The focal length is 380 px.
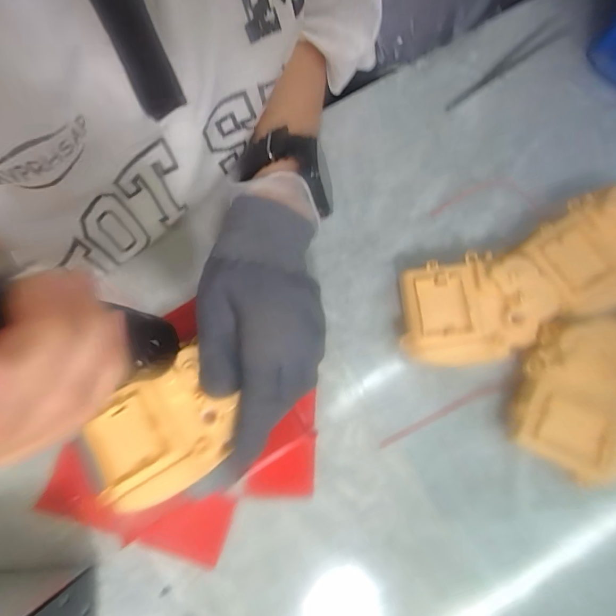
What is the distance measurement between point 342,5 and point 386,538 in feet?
1.180

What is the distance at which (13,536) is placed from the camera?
0.258 m

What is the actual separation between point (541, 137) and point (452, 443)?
0.273 meters

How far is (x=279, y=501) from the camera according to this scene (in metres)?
0.259

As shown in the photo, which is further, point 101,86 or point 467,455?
point 467,455

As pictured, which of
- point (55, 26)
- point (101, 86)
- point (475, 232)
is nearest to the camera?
point (55, 26)

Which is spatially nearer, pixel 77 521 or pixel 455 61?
pixel 77 521

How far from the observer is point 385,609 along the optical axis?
0.246m

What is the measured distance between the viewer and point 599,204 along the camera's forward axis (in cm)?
27.7

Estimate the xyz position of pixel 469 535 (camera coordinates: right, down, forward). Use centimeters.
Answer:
(11.1, 15.6, 25.7)

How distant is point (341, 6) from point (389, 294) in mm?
200

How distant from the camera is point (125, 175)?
0.242m

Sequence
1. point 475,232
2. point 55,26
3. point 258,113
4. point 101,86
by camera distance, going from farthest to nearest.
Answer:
point 475,232 > point 258,113 > point 101,86 > point 55,26

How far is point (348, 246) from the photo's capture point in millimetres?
300

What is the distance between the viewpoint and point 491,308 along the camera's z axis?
0.256m

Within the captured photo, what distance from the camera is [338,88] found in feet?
1.006

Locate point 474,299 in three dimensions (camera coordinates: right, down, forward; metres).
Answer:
(0.114, -0.006, 0.257)

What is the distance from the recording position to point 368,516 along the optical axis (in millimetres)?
259

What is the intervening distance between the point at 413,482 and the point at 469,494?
0.039m

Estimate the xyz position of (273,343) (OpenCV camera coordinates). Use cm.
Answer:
(-1.9, 1.9, 20.7)

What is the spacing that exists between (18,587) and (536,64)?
1.889 ft

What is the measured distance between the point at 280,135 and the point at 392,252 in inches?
4.84
